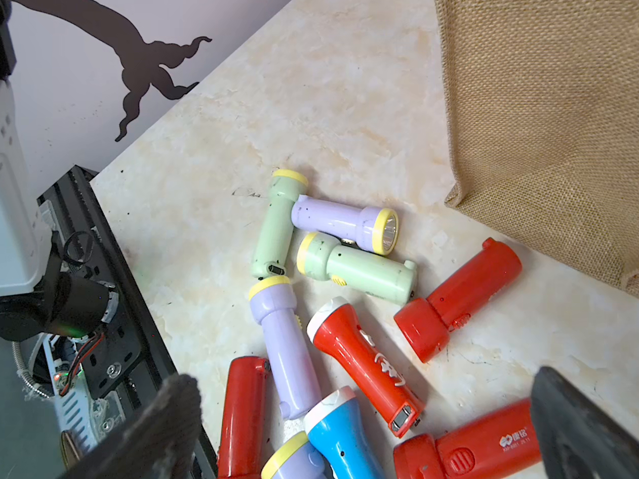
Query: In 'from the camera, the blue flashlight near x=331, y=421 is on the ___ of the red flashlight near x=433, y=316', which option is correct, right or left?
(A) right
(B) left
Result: B
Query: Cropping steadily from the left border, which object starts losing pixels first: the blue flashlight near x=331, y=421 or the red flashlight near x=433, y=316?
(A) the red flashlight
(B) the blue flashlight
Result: B
